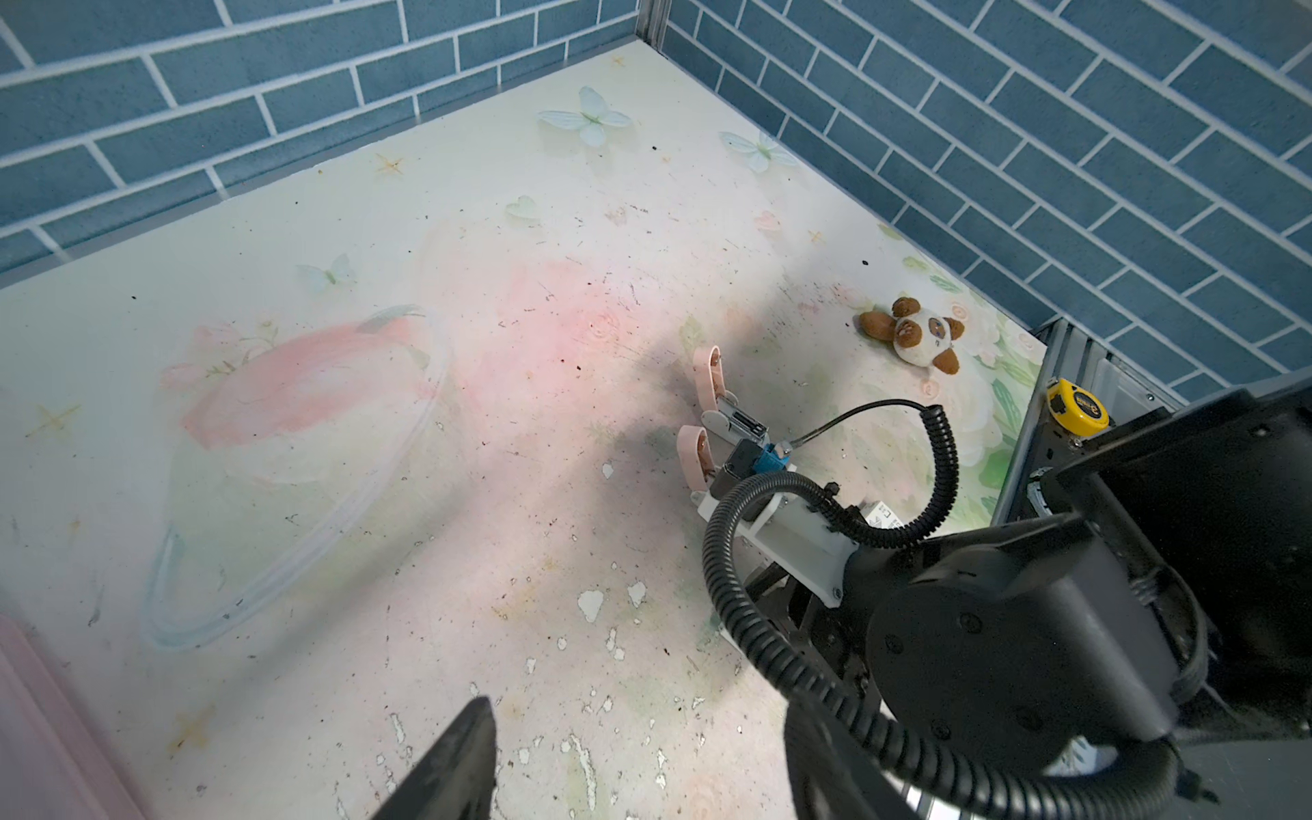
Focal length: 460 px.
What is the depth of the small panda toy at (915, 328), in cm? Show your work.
Actual size: about 5.3 cm
Endpoints: (902, 357), (924, 311)
Size in pixels = sqrt((924 - 902)^2 + (357 - 311)^2) = 51 px
Depth = focal length * actual size / size in pixels = 460 * 5.3 / 51 = 47.8 cm
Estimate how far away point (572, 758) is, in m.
0.291
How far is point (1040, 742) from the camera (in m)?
0.125
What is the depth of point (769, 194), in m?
0.596
